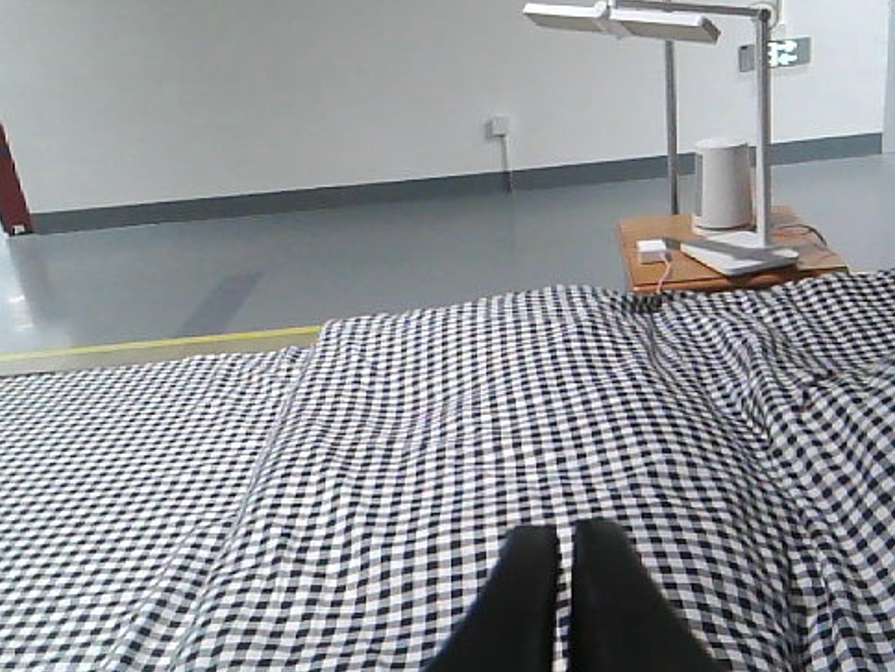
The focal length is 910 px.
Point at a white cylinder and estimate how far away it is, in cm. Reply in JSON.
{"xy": [723, 206], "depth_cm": 190.0}
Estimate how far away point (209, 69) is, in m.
4.531
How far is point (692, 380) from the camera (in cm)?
116.6
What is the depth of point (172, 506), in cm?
108.1
